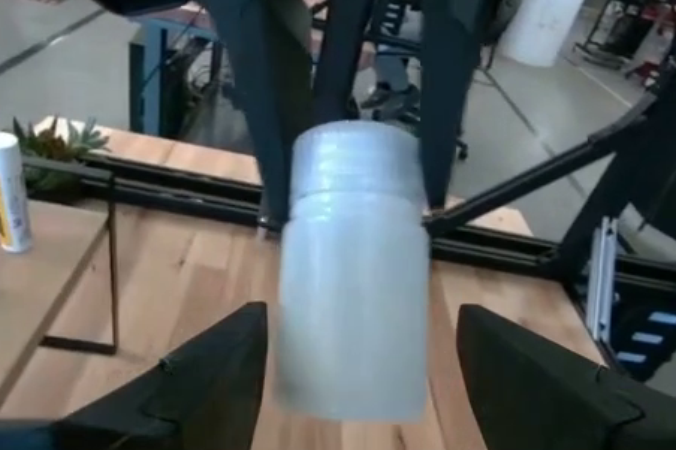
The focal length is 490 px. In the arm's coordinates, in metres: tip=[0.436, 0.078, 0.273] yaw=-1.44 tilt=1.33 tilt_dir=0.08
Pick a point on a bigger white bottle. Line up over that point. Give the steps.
Bigger white bottle: at (356, 260)
Spot straight below the gripper: (372, 327)
Offset right in the image ~ -0.007 m
Offset up in the image ~ -0.001 m
Image right, in the arm's axes = (cos(yaw), sin(yaw)) = (cos(-1.44), sin(-1.44)) = (0.130, -0.991)
Image up, in the arm's axes = (-sin(yaw), cos(yaw)) = (0.991, 0.130)
Move = offset right * image right + offset up * image up = -0.007 * (0.130, -0.991) + (-0.001) * (0.991, 0.130) = (-0.002, 0.007) m
New position = tip + move = (0.436, 0.078) + (-0.002, 0.007) = (0.434, 0.085) m
Distance to move = sqrt((-0.002)**2 + 0.007**2) = 0.007 m
Already lined up (within 0.02 m)? 0.007 < 0.02, so yes
